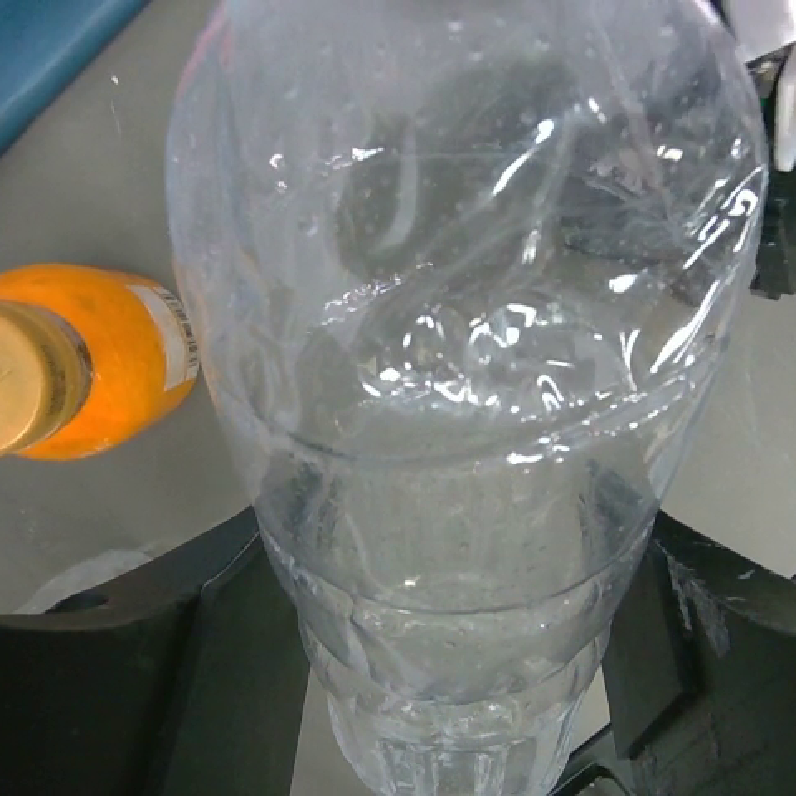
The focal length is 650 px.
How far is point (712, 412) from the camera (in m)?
0.320
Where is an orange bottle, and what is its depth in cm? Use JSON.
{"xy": [57, 357], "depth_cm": 16.6}
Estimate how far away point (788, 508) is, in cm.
33.5
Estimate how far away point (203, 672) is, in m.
0.077
